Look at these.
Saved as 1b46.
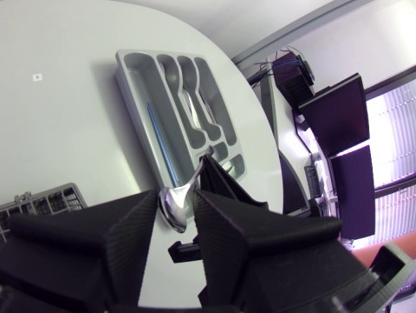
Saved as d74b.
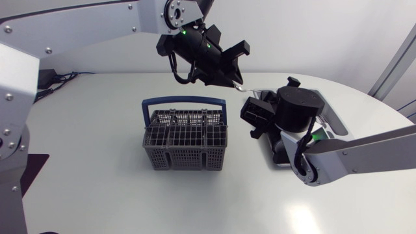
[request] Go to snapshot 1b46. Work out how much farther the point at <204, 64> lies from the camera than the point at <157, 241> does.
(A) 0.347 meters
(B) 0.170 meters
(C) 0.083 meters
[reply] B
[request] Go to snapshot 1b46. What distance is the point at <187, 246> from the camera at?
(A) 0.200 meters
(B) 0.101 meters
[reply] A
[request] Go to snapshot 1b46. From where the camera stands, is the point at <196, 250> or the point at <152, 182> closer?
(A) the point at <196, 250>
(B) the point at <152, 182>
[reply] A
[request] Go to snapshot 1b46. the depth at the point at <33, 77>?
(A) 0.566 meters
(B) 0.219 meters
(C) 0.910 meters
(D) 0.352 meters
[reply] B
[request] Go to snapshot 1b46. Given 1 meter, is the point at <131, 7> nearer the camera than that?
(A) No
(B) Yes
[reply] B
